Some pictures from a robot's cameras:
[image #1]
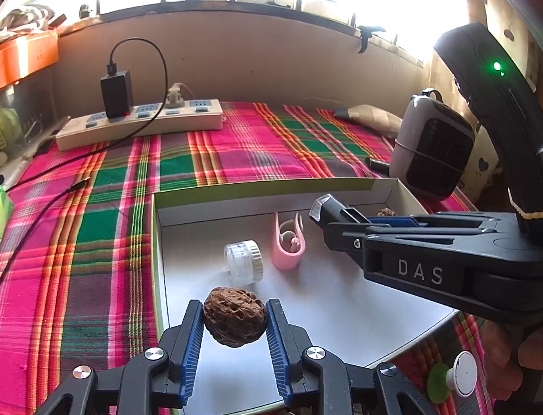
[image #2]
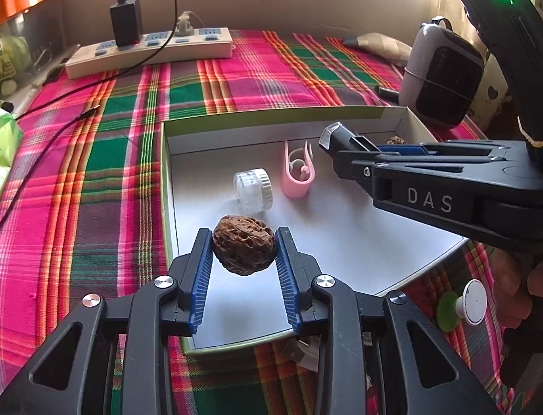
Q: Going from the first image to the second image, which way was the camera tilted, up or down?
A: down
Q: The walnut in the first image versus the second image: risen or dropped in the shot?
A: dropped
